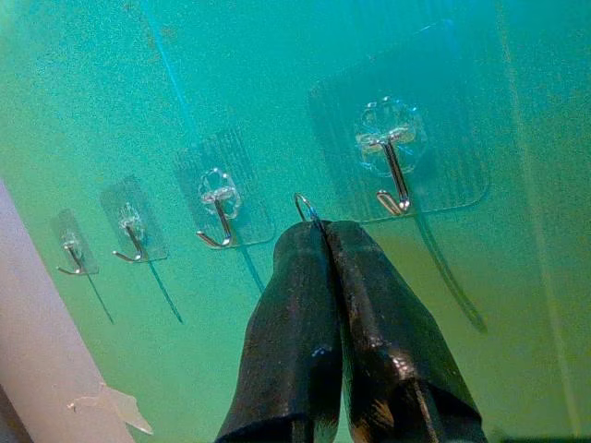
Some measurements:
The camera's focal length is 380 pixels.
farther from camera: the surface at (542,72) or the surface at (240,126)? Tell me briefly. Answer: The surface at (240,126), I'd say.
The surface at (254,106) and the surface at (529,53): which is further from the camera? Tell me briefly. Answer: I'd go with the surface at (254,106).
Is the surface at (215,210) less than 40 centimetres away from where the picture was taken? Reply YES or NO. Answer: YES
